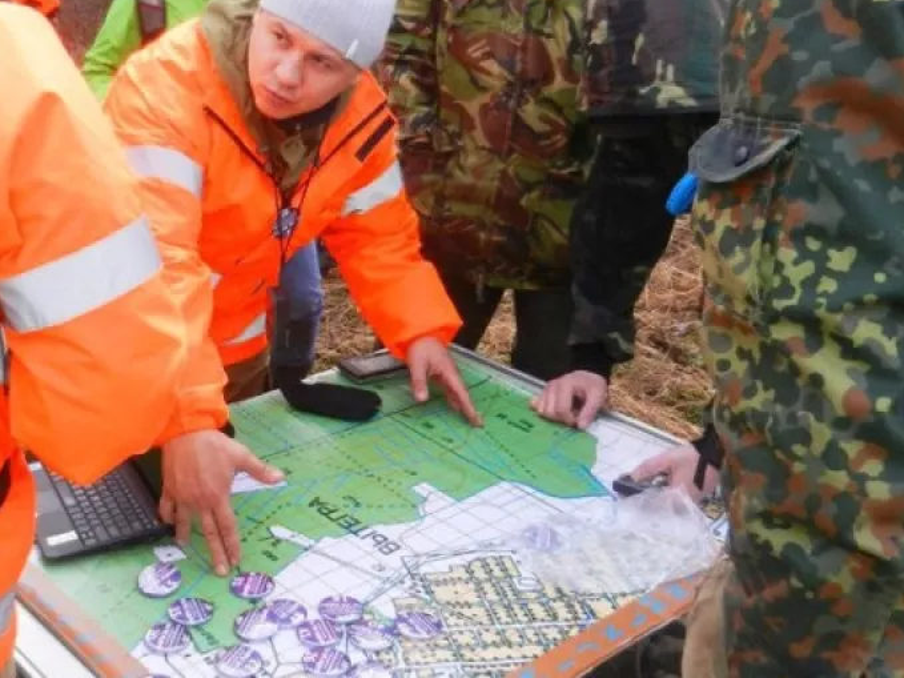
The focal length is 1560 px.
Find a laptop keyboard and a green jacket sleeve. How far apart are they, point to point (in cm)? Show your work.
Laptop keyboard: at (104, 509), depth ≈ 190.4 cm
Green jacket sleeve: at (113, 41), depth ≈ 327.9 cm
Gap in the image plane ≈ 78.8 cm
Depth gap = 327.9 - 190.4 = 137.5 cm
Straight-line distance = √(gap in the image plane² + depth gap²) = √(78.8² + 137.5²) = 158.5 cm
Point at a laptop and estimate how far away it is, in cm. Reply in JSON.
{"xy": [99, 509], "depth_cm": 190.4}
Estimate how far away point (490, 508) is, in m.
1.96
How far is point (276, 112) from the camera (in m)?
2.10
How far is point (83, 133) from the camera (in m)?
1.43
